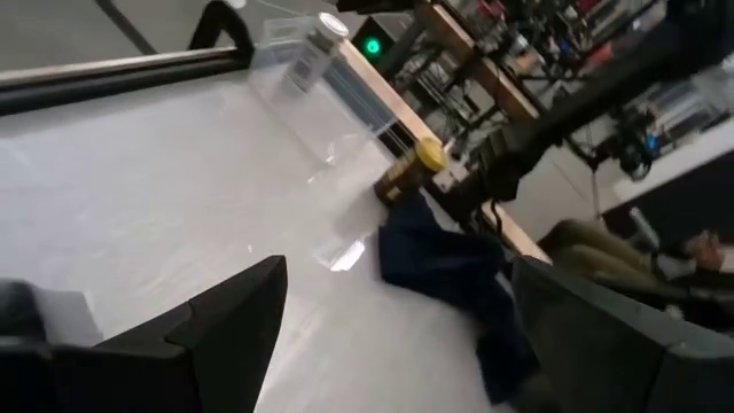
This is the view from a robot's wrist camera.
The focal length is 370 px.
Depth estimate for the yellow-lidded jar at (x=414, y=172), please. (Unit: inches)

19.3

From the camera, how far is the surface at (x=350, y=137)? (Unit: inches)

22.5

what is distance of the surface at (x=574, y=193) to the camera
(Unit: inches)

144.9

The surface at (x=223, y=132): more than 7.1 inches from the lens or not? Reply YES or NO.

YES

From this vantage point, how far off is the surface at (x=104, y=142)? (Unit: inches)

13.1

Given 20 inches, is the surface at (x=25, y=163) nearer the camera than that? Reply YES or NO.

YES

